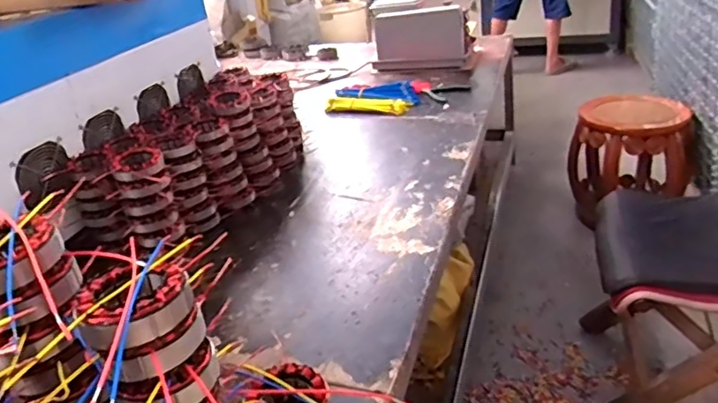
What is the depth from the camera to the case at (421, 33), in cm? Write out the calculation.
Opposite edges: (374, 40), (468, 35)
True size across the line of sight ≈ 29.6 cm
Size in the image = √((468 - 374)² + (40 - 35)²) = 94 px
Focal length ≈ 560 px
Depth = focal length · true size / size in the image = 560 · 29.6 / 94 = 176.3 cm
